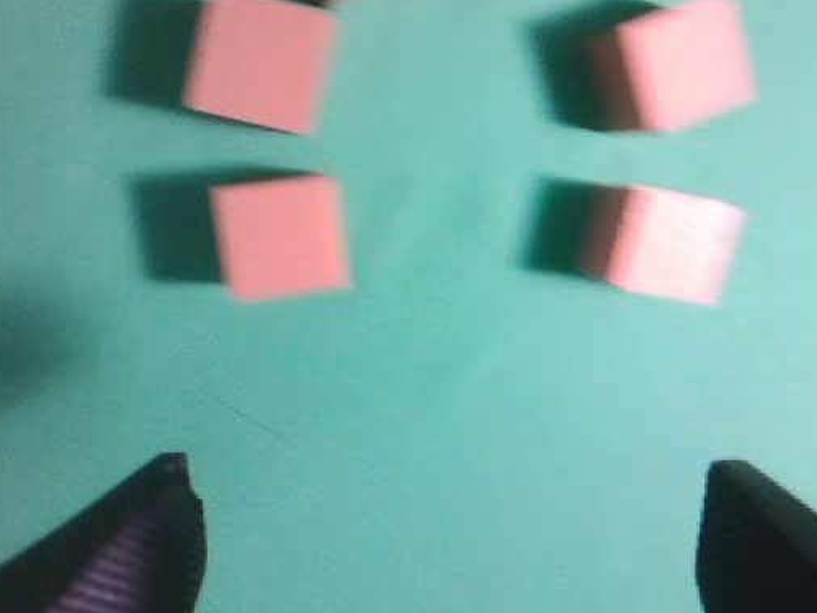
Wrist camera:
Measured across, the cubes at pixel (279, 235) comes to 3.4 centimeters.
